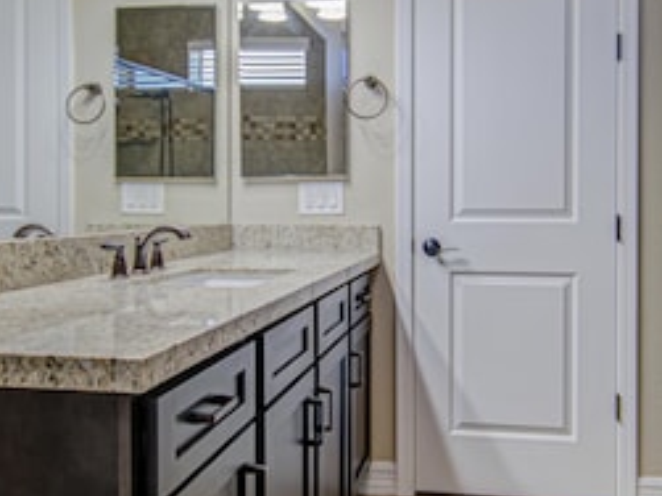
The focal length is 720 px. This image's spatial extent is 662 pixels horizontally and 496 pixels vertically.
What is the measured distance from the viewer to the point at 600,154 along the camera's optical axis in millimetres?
2476

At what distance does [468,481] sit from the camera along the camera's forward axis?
2.68 metres

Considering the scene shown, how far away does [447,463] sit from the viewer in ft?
8.83

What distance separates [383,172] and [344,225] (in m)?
0.25

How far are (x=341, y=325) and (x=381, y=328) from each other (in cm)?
59

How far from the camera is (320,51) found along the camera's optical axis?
104 inches

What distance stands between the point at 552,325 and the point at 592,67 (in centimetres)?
93

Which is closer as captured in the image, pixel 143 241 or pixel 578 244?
pixel 143 241

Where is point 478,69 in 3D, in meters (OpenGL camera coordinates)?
(0.54, 0.66, -2.55)

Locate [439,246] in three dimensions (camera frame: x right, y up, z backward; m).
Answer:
(0.40, 0.01, -2.63)

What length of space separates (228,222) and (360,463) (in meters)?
1.01

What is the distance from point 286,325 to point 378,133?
126 centimetres

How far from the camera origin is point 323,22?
2.66 m

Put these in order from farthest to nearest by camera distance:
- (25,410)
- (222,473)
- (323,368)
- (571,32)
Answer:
(571,32) > (323,368) > (222,473) > (25,410)

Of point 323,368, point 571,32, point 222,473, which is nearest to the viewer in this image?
point 222,473

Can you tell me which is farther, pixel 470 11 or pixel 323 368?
pixel 470 11

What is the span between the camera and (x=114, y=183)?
6.97 feet

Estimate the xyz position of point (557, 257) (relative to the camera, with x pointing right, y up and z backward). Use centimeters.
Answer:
(82, -3, -255)

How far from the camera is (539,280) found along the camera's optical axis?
2.57 meters

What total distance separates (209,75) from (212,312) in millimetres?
1545

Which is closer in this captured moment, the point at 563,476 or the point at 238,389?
the point at 238,389

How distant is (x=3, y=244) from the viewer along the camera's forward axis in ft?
5.35

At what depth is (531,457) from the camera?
2.63 m
